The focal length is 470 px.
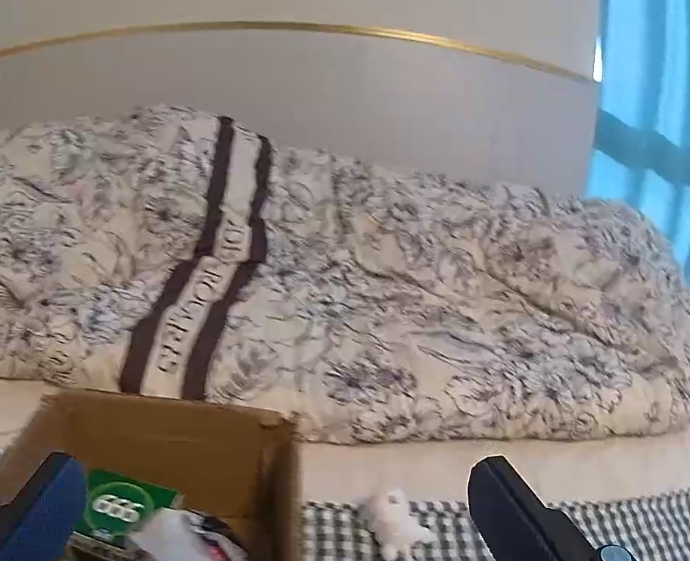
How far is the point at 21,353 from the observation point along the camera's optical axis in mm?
531

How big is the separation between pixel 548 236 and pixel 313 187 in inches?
18.80

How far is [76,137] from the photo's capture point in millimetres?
776

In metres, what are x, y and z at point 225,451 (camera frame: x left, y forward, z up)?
(0.103, 0.382, -0.151)

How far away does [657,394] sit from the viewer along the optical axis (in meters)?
0.582

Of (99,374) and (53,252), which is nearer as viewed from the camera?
(99,374)

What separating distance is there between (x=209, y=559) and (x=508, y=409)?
428 millimetres

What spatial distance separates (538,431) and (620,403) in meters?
0.144

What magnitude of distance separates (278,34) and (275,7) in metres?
0.082

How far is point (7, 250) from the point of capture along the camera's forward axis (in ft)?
1.996

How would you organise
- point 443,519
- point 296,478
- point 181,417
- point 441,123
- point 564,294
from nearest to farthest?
point 296,478, point 181,417, point 443,519, point 564,294, point 441,123

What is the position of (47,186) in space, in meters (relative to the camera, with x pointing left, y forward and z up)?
(0.520, 0.697, 0.181)

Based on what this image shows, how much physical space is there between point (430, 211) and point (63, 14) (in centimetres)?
119.8

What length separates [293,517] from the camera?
279 millimetres

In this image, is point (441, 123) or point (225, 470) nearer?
point (225, 470)

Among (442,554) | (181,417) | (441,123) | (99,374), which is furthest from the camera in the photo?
(441,123)

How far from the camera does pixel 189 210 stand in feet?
2.538

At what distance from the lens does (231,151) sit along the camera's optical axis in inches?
33.86

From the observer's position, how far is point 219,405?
14.61 inches

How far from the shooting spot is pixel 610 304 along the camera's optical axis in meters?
0.729

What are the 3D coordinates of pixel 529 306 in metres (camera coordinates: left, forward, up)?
(-0.321, 0.765, -0.038)

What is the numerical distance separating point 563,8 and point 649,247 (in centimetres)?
77.0

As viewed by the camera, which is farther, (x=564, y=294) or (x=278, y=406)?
(x=564, y=294)
